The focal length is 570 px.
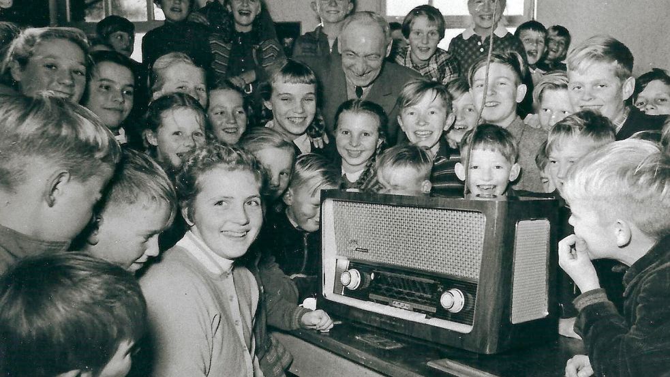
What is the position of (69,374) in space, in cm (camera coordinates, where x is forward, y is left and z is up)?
(82, 38, -27)

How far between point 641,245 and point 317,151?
1.81 meters

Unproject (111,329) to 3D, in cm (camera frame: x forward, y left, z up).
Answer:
(86, 34, -22)

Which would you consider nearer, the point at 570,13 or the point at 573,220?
the point at 573,220

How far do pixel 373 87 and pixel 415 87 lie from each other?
1.14ft

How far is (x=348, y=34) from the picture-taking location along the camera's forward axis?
2760 millimetres

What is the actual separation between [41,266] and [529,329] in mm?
915

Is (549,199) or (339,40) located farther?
(339,40)

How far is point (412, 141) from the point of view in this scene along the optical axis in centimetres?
253

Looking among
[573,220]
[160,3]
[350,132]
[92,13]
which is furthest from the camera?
[92,13]

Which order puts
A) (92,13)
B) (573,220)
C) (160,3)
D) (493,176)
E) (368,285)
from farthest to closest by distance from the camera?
1. (92,13)
2. (160,3)
3. (493,176)
4. (368,285)
5. (573,220)

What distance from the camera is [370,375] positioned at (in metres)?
1.20

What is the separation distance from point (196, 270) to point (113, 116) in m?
1.25

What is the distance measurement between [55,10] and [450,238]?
337 centimetres

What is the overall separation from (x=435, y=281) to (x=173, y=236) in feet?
3.30

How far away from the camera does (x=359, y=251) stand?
1.40 metres

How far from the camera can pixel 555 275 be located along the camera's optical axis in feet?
3.98

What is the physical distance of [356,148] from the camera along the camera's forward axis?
2477 millimetres

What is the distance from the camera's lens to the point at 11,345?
0.77 metres

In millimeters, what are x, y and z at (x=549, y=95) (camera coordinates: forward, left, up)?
(2611, -991, 431)

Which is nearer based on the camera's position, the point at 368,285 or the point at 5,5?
the point at 368,285

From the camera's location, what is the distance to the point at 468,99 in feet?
8.71

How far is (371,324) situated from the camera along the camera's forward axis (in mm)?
1341
